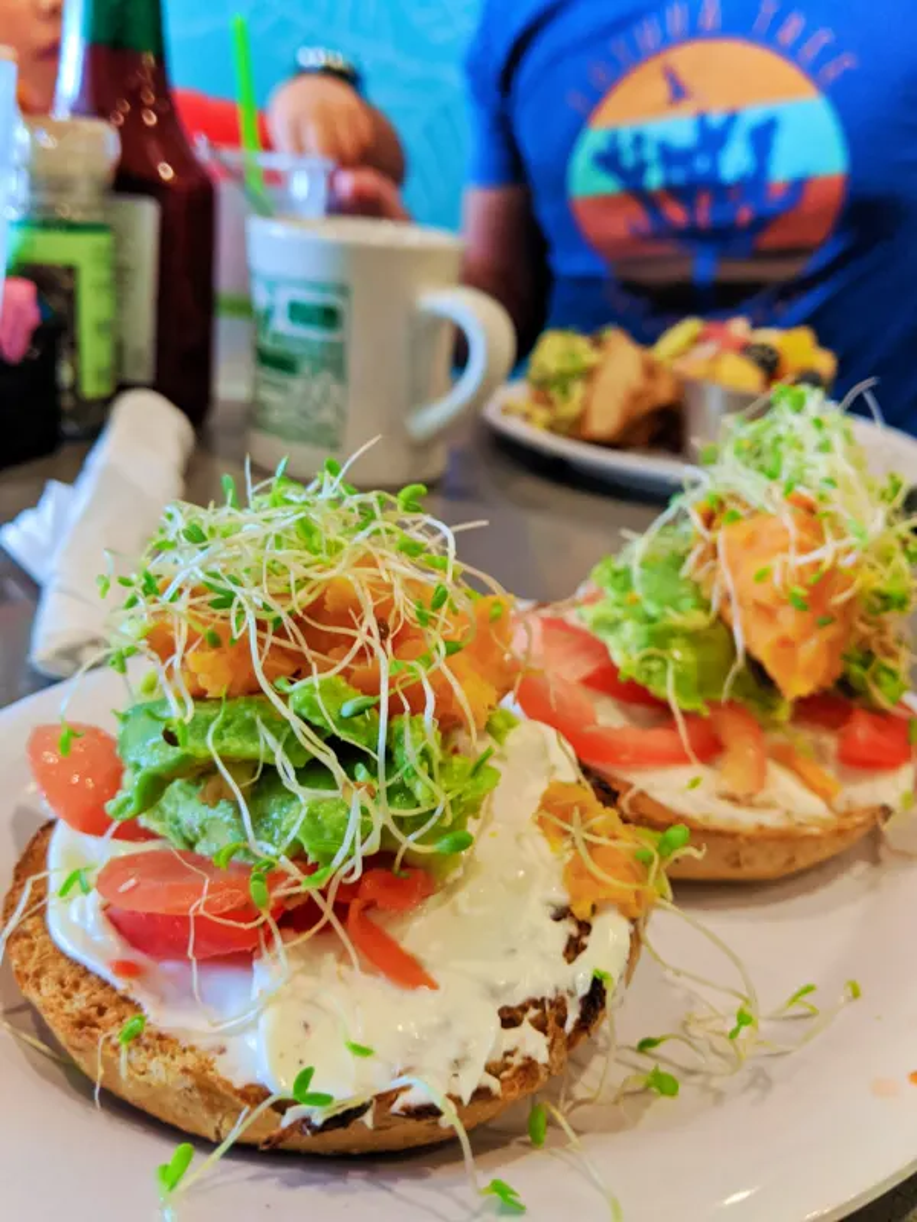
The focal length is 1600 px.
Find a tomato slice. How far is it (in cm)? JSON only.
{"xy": [182, 905], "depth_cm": 33.7}
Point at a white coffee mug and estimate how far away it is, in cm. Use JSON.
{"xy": [364, 345], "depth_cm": 58.1}
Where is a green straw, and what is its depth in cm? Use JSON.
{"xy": [248, 107], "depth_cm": 73.6}
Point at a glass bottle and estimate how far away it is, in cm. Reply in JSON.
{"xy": [71, 255], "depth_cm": 58.4}
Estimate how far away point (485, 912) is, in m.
0.345
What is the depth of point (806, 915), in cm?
40.7
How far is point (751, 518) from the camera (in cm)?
45.2
